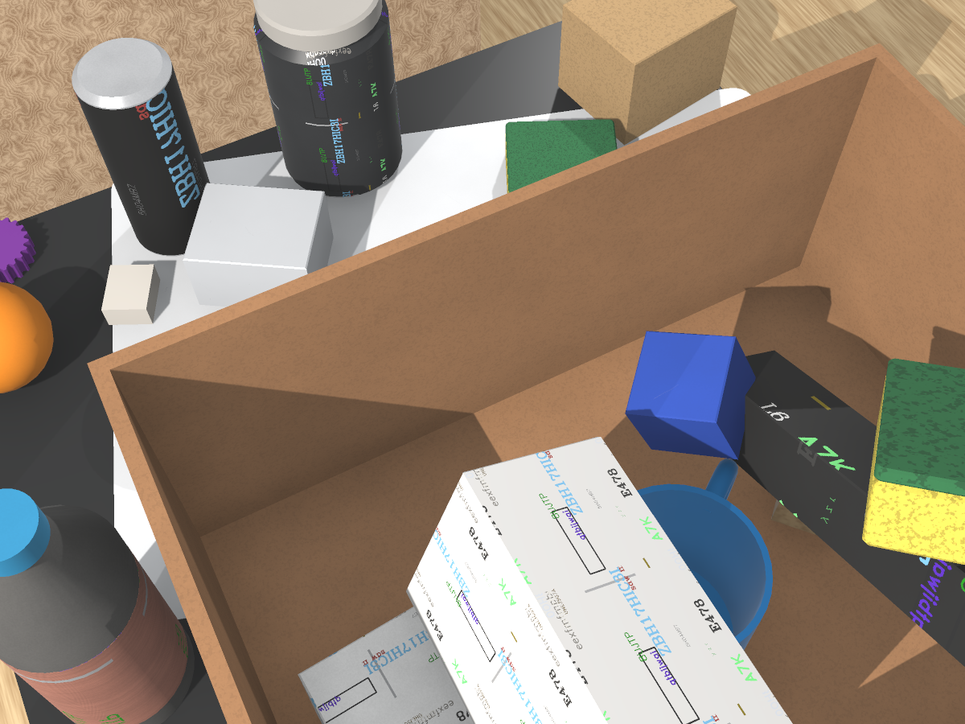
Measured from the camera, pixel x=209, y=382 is 50.2cm away.
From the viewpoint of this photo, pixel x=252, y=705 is 43.1cm away.
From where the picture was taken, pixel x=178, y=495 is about 56.2cm away.
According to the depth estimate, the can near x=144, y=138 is 61.9cm from the camera.
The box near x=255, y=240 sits 65.7cm from the camera.
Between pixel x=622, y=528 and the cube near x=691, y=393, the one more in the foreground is pixel x=622, y=528.
